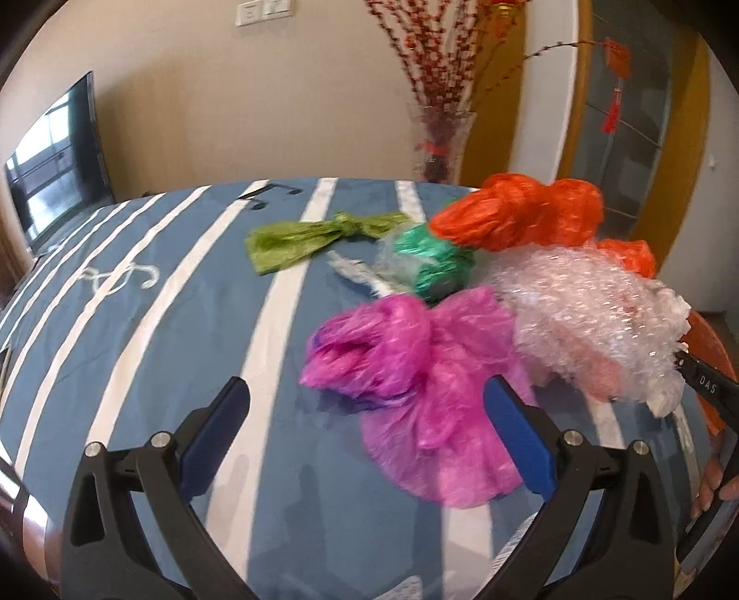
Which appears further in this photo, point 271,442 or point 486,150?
point 486,150

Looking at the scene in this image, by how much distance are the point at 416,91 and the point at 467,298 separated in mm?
439

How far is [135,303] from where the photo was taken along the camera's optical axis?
23.0cm

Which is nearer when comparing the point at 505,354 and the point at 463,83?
the point at 505,354

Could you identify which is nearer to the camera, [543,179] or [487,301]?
[487,301]

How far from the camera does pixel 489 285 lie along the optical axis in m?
0.180

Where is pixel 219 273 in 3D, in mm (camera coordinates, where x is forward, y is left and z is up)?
(267, 154, 30)

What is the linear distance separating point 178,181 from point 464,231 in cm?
107.3

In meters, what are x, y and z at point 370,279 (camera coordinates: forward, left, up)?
(0.235, -0.002, 0.018)

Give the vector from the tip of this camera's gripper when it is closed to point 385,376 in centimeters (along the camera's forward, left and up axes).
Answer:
(2.0, -1.0, -0.6)

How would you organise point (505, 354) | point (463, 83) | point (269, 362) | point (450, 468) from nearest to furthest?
point (450, 468) < point (505, 354) < point (269, 362) < point (463, 83)

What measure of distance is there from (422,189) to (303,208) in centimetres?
19.9

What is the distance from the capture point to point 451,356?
0.509ft

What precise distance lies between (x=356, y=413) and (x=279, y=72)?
88.3cm

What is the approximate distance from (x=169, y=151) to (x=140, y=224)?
2.041 ft

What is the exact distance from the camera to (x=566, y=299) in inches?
5.63

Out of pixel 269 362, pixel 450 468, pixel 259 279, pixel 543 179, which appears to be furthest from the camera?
pixel 543 179

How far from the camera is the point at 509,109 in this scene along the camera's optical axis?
619mm

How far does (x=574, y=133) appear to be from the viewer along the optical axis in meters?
0.626

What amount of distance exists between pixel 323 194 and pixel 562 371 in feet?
1.281

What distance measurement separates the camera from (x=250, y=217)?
35.8 cm

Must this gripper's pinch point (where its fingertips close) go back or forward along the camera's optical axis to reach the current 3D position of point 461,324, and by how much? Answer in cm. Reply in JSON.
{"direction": "forward", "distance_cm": 3.5}

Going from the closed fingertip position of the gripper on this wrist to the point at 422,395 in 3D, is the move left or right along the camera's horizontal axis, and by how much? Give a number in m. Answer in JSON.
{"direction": "right", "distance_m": 0.031}

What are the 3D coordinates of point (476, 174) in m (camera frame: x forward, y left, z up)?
(0.786, -0.346, 0.403)

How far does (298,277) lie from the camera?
262 mm

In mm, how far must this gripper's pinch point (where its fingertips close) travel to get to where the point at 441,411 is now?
49

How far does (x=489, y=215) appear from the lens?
17.2 cm
